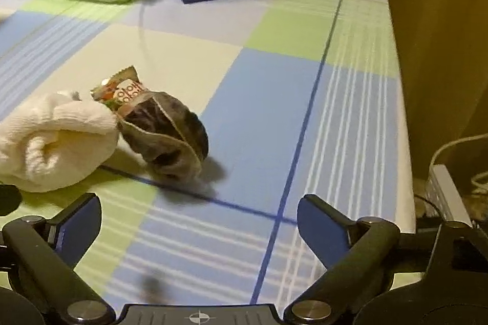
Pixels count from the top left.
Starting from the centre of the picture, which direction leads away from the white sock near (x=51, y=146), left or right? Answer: right
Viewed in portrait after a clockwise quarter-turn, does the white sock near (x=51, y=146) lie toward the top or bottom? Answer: top
